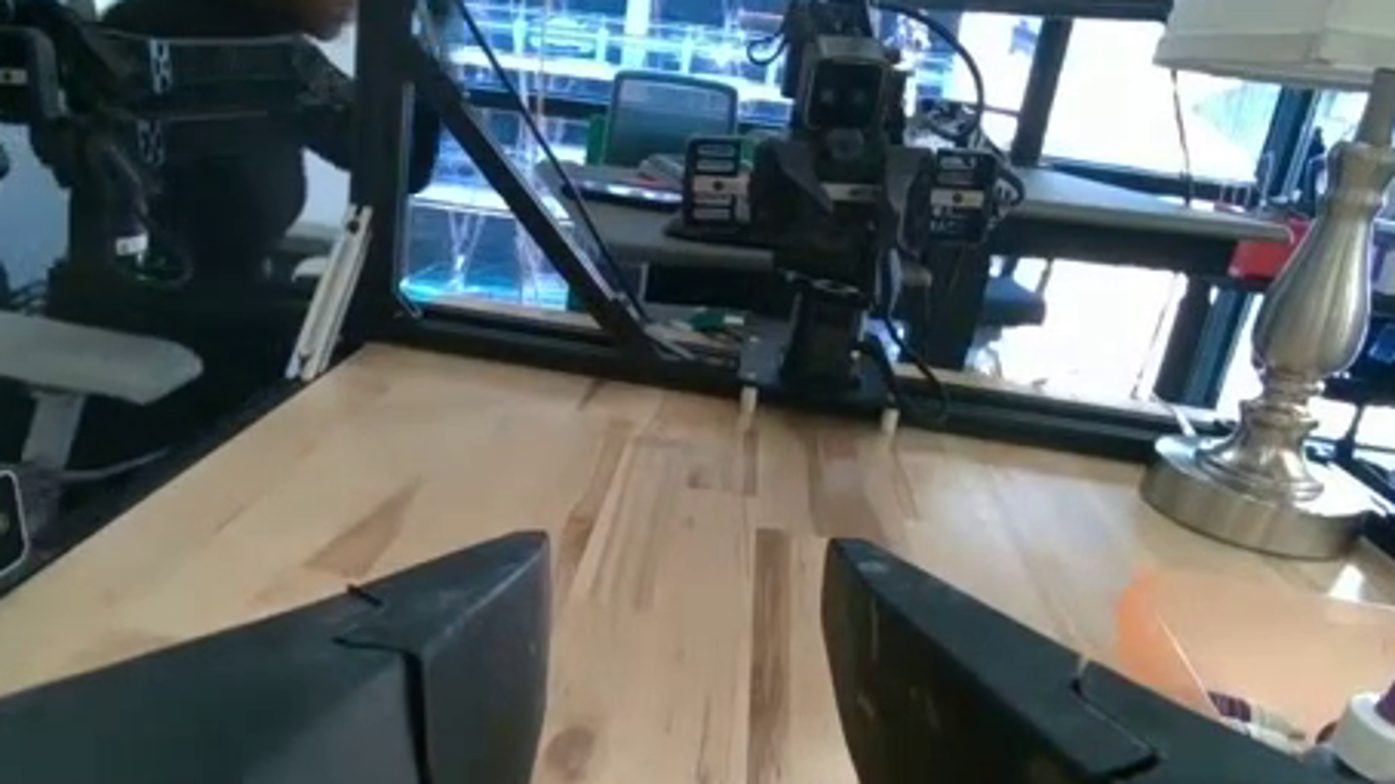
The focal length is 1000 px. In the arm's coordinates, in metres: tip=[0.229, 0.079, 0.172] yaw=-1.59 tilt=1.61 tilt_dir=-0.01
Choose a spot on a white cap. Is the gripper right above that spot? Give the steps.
White cap: at (1390, 754)
Where the gripper would land: below the picture
Error right in the picture: about 0.214 m
Error up in the picture: about 0.130 m
Picture right, in the arm's axes = (cos(yaw), sin(yaw)) = (cos(-1.59), sin(-1.59)) = (-0.019, -1.000)
Picture up, in the arm's axes = (-sin(yaw), cos(yaw)) = (1.000, -0.019)
Move = error right * picture right + error up * picture up = 0.214 * (-0.019, -1.000) + 0.130 * (1.000, -0.019) = (0.126, -0.216) m
New position = tip + move = (0.229, 0.079) + (0.126, -0.216) = (0.355, -0.137) m
Distance to move = sqrt(0.126^2 + (-0.216)^2) = 0.250 m
Lined up (within 0.02 m)? 0.250 >= 0.02, so no
